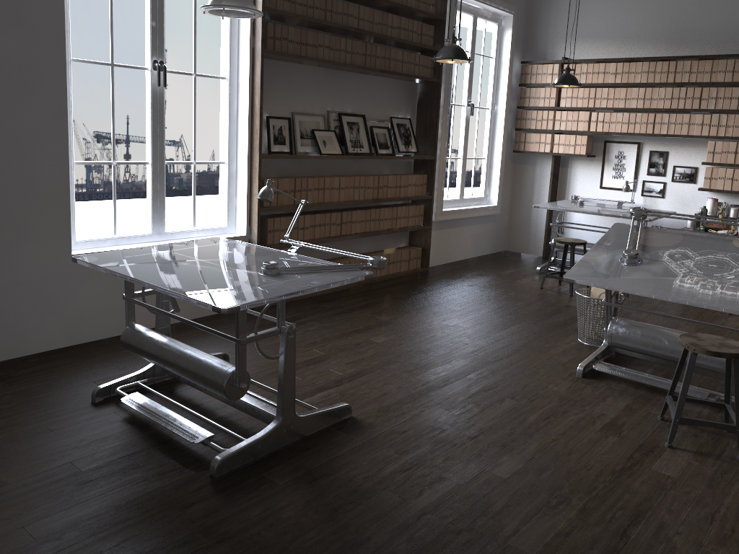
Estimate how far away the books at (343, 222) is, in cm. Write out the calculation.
Edge pixels: (343, 211), (343, 235)
True size ≈ 23.2 cm
Size in pixels = 235 - 211 = 24 px
Focal length ≈ 640 px
Distance = focal length × true size / size in pixels = 640 × 23.2 / 24 = 618.7 cm
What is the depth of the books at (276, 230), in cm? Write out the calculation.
Edge pixels: (275, 216), (275, 244)
True size ≈ 23.5 cm
Size in pixels = 244 - 216 = 28 px
Distance = focal length × true size / size in pixels = 640 × 23.5 / 28 = 537.1 cm
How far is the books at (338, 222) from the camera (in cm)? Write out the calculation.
Edge pixels: (338, 211), (338, 235)
True size ≈ 23.3 cm
Size in pixels = 235 - 211 = 24 px
Distance = focal length × true size / size in pixels = 640 × 23.3 / 24 = 621.3 cm
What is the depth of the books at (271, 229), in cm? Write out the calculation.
Edge pixels: (269, 217), (269, 245)
True size ≈ 24.5 cm
Size in pixels = 245 - 217 = 28 px
Distance = focal length × true size / size in pixels = 640 × 24.5 / 28 = 560.0 cm
